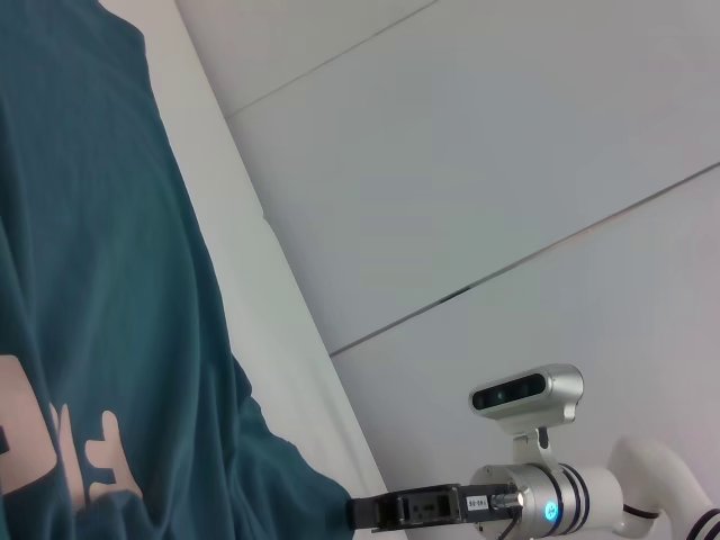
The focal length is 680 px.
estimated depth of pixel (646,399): 31.7 in
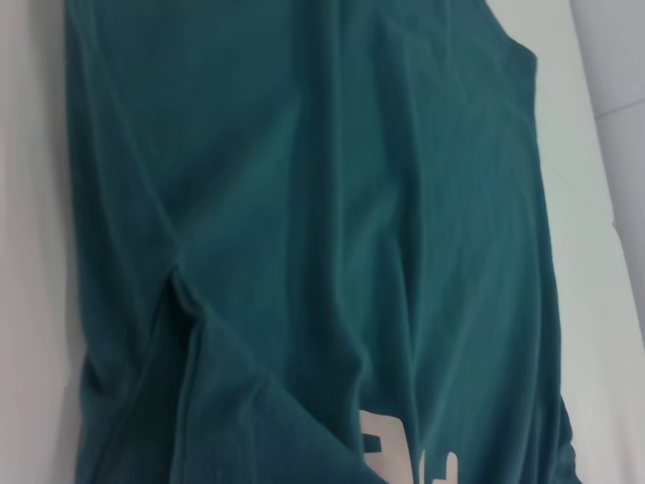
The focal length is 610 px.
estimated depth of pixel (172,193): 9.2 in
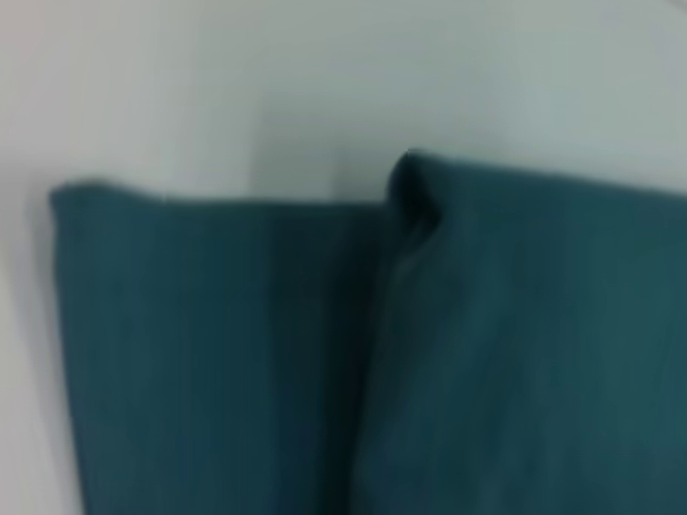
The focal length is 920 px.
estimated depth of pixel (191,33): 9.5 in
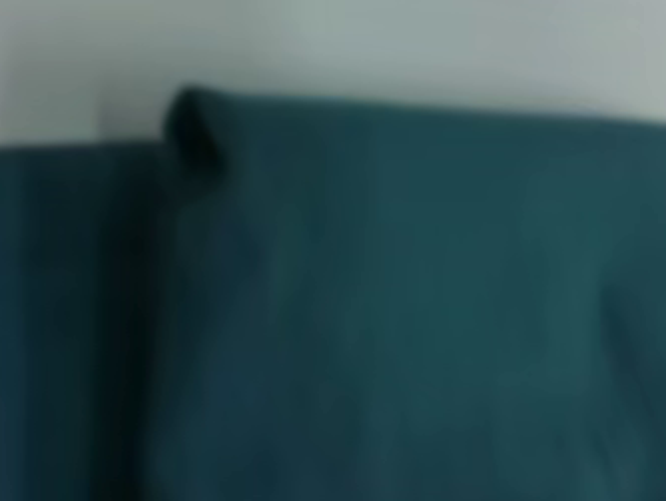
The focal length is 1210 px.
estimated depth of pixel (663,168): 16.0 in
